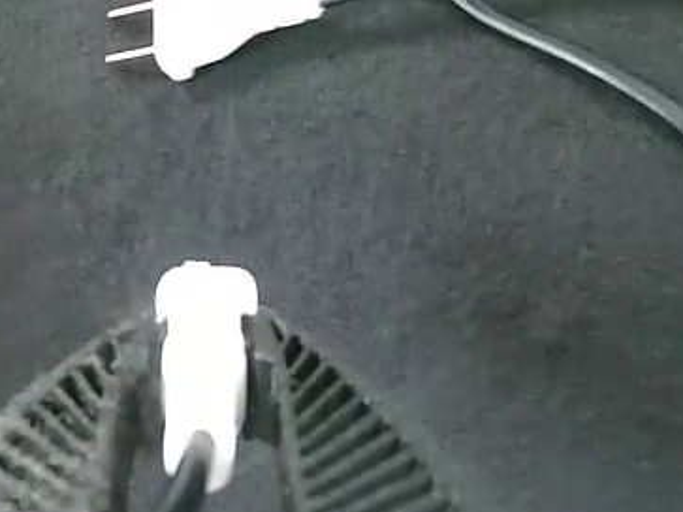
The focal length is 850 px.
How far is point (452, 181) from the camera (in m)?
0.195
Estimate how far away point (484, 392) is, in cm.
18.6
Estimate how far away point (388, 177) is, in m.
0.197
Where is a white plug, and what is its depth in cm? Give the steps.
Location: (204, 381)
Opposite edges: (160, 372), (246, 381)
Span in the image = sqrt((246 - 160)^2 + (381 - 372)^2) = 86 px
True span ≈ 1.2 cm
Distance from the camera = focal length * true span / span in the image = 850 * 1.2 / 86 = 11.9 cm
